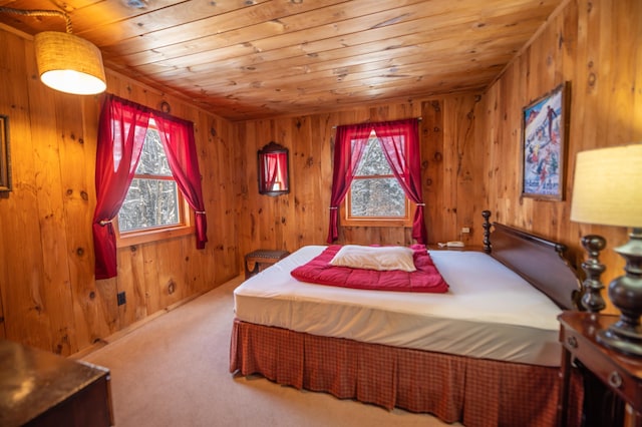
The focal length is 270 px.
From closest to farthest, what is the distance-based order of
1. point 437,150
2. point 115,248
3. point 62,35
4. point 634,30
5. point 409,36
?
point 634,30 → point 62,35 → point 409,36 → point 115,248 → point 437,150

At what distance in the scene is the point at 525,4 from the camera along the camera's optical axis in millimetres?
1715

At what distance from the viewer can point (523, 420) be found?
1.42m

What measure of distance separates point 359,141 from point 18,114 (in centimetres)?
318

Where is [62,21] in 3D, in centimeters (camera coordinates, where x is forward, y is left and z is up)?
(179, 171, 127)

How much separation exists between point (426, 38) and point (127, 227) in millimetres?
3173

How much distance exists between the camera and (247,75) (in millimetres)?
2656

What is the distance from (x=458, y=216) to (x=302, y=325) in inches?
102

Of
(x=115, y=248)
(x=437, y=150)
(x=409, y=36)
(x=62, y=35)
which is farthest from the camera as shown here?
(x=437, y=150)

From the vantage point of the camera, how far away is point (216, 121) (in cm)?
389

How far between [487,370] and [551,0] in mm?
2243

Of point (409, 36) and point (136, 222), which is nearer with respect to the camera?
point (409, 36)

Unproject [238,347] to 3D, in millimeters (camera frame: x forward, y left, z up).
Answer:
(1959, 600, -970)

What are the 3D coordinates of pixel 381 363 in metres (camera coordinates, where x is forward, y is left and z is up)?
(1.63, -0.37, -0.90)

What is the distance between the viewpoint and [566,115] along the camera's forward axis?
1.66 m

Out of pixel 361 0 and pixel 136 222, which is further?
pixel 136 222

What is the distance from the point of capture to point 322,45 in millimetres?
2135

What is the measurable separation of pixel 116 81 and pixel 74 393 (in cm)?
272

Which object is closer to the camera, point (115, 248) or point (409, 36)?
point (409, 36)

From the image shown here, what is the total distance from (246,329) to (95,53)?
1.98 metres

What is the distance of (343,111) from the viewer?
12.4ft

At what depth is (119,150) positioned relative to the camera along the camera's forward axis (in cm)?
251

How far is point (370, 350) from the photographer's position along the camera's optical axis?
64.9 inches
